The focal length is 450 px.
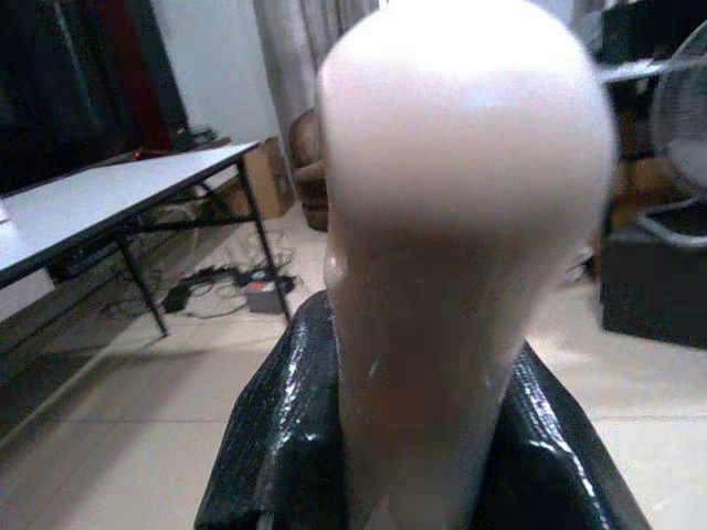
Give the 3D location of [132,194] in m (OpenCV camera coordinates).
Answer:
(-0.464, -0.149, 0.940)

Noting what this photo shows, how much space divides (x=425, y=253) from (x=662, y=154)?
112.5 cm

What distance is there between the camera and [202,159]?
3.888 feet

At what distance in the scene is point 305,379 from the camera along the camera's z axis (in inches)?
2.50

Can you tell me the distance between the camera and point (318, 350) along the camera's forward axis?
0.066 metres

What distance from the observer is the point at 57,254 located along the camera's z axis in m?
0.716

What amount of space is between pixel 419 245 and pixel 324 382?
2.3 cm

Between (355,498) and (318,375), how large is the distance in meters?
0.018

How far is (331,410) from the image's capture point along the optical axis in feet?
0.198

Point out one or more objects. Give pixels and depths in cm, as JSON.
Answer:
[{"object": "pale handle", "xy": [441, 276], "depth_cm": 6.2}]

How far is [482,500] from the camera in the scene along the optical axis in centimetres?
6.0

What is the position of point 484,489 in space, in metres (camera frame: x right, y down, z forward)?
(0.017, 0.029, 0.059)

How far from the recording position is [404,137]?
0.182 ft

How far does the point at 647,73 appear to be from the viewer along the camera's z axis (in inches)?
38.23
